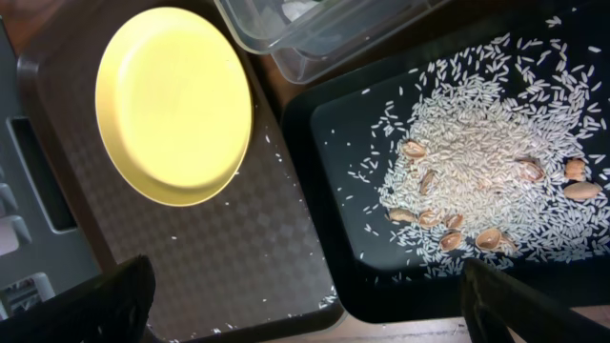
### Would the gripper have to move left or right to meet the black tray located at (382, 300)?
Right

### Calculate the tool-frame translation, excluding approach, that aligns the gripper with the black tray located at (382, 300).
Right 0.068m and down 0.139m

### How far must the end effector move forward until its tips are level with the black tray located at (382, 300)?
Approximately 0.121m

